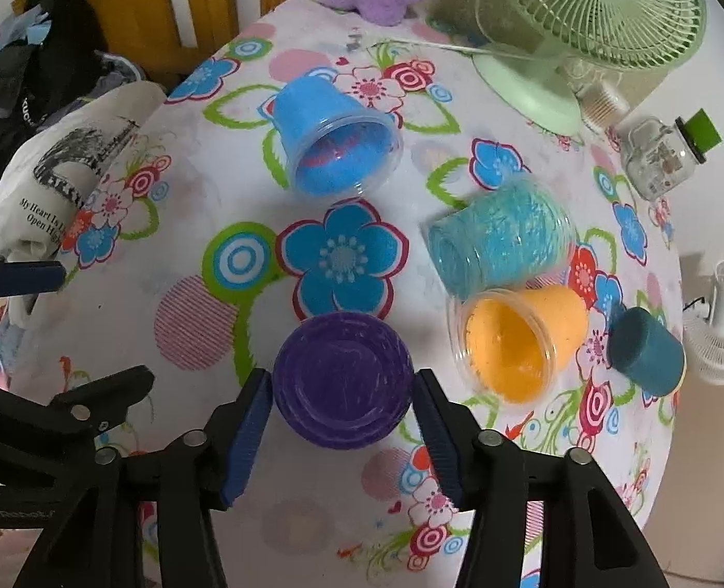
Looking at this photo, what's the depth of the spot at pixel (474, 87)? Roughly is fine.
~29 cm
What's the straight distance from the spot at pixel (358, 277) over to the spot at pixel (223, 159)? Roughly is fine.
~14 cm
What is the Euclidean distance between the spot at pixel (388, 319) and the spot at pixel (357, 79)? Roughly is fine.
~23 cm
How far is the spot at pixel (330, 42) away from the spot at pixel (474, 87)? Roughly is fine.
~17 cm
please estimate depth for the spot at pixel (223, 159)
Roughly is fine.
~21 cm
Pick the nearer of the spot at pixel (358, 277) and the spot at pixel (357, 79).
the spot at pixel (358, 277)
